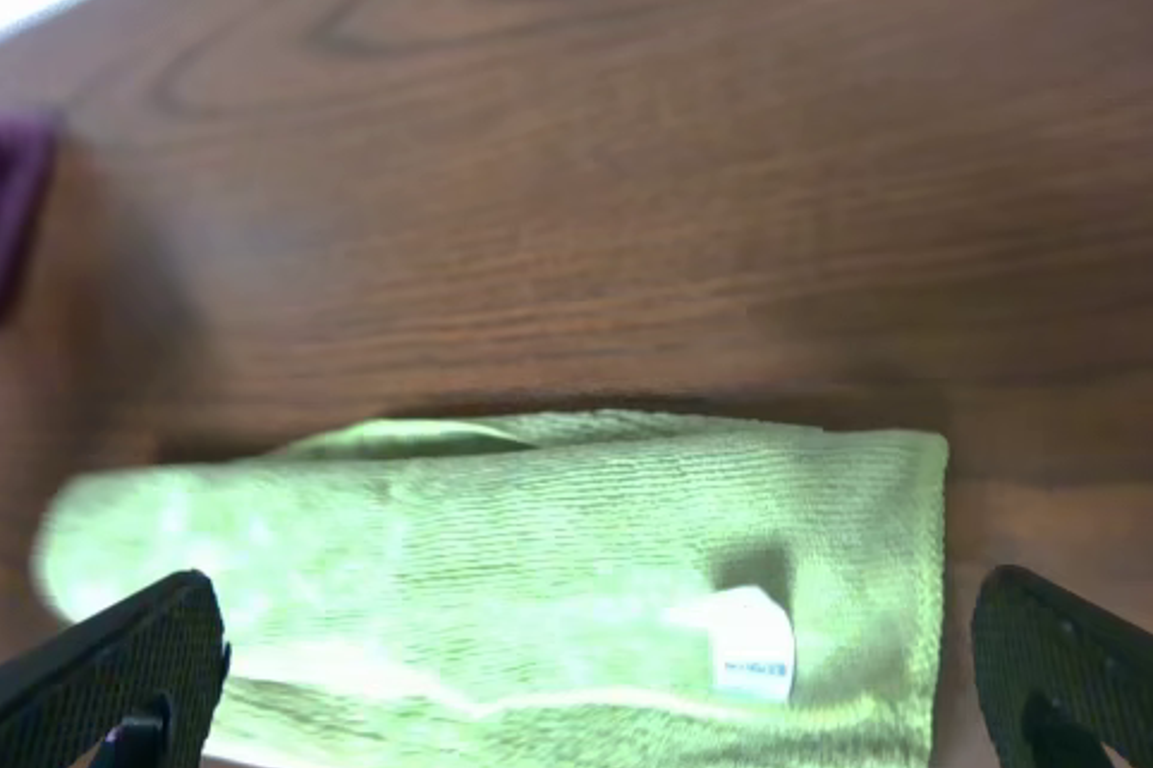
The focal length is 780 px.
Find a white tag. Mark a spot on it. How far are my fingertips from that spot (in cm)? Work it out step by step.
Where the fingertips would meet: pixel (584, 631), depth ≈ 9.5 cm
White tag: pixel (745, 620), depth ≈ 18.0 cm
Ahead = object depth - fingertip depth = 18.0 - 9.5 = 8.5 cm
Right of the fingertips ≈ 3.7 cm
Down from the fingertips ≈ 2.9 cm
Distance = √(ahead² + right² + down²) = √(8.5² + 3.7² + 2.9²) = 9.7 cm
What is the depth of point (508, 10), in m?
0.314
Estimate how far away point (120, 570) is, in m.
0.254
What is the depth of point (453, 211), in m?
0.294
